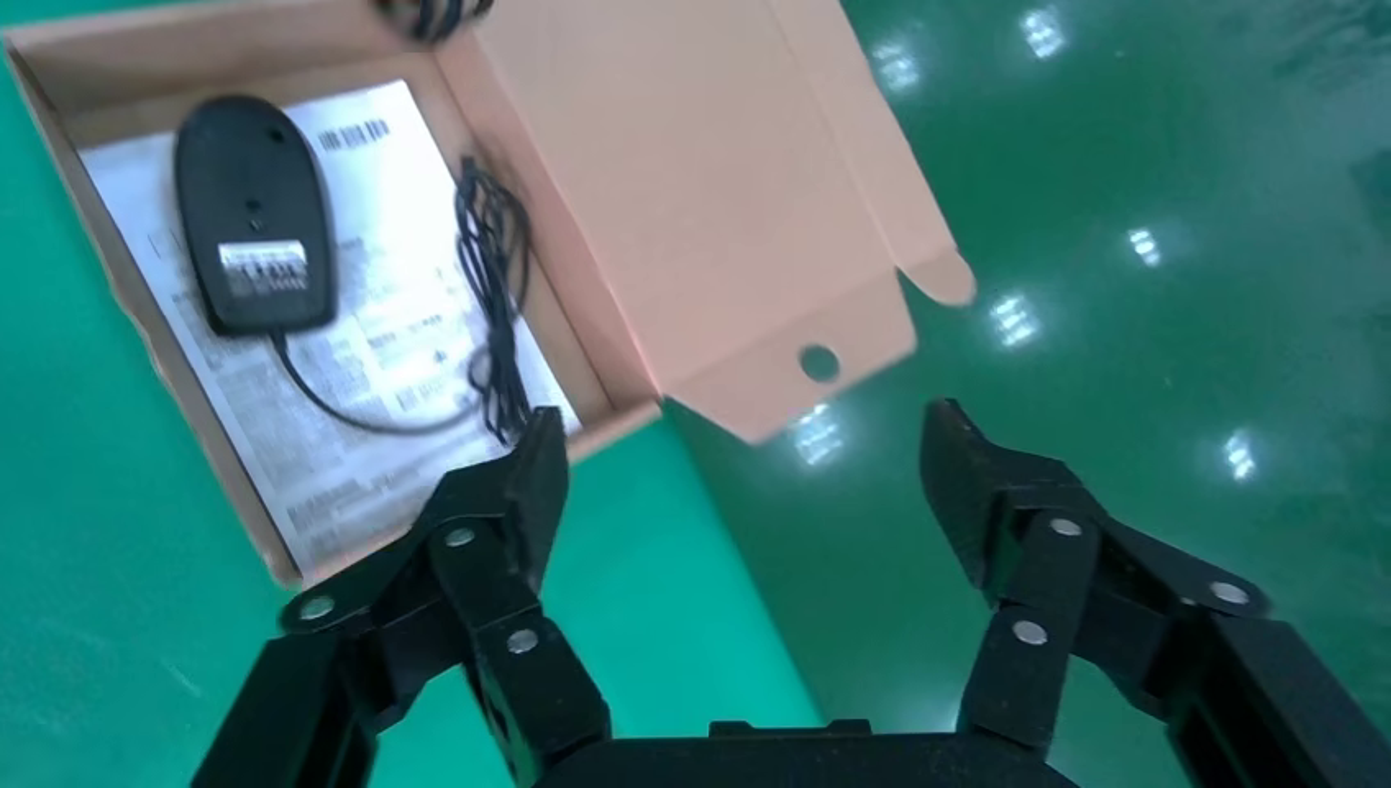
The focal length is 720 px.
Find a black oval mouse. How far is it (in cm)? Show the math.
Pixel: (253, 206)
Edge pixels: (230, 95), (277, 333)
Size in pixels = √((277 − 230)² + (333 − 95)²) = 243 px
True size ≈ 11.0 cm
Distance from the camera = focal length × true size / size in pixels = 720 × 11.0 / 243 = 32.6 cm
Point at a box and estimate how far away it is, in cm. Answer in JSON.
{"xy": [683, 127], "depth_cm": 40.7}
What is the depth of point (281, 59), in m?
0.339
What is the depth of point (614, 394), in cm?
40.0
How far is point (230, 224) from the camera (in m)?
0.313
